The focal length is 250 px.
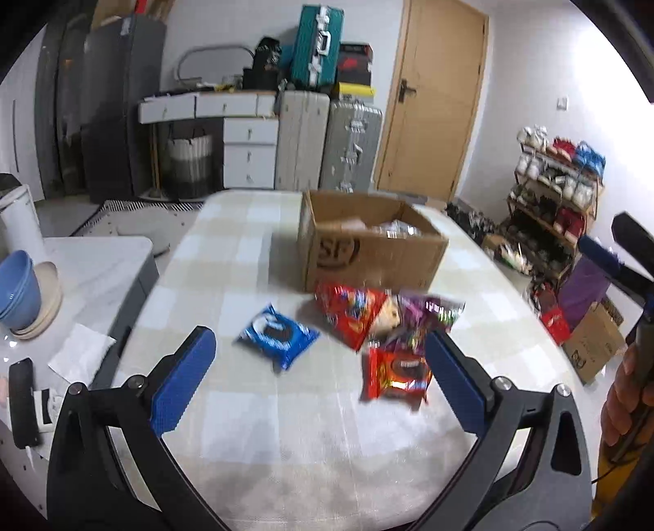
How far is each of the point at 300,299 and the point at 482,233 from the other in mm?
2438

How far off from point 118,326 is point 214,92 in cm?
177.1

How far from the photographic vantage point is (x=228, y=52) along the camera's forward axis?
1.635 metres

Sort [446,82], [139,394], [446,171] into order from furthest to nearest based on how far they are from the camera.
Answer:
1. [446,171]
2. [446,82]
3. [139,394]

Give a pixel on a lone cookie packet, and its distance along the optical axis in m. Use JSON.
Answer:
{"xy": [279, 334], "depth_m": 0.320}

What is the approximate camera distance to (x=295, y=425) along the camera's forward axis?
0.758 feet

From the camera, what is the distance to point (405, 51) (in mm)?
2016

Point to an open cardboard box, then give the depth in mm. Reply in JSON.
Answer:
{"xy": [368, 249], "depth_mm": 408}

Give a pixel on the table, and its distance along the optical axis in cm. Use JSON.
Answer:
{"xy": [229, 261], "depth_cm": 45.2}

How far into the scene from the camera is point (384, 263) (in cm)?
42.5

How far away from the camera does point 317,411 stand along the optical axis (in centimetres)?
25.3

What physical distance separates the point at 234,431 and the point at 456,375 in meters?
0.243

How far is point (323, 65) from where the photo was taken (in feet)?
5.087

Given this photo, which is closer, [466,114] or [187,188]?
[187,188]

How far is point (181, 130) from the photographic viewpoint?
1714 millimetres

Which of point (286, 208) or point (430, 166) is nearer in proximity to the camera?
point (286, 208)

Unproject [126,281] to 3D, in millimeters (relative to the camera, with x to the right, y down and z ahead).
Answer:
(-506, 64, 507)

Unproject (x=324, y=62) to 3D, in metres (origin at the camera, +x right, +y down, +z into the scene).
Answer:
(0.025, -1.519, 1.531)

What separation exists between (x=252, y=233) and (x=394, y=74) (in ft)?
9.075

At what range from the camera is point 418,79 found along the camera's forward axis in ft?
7.340
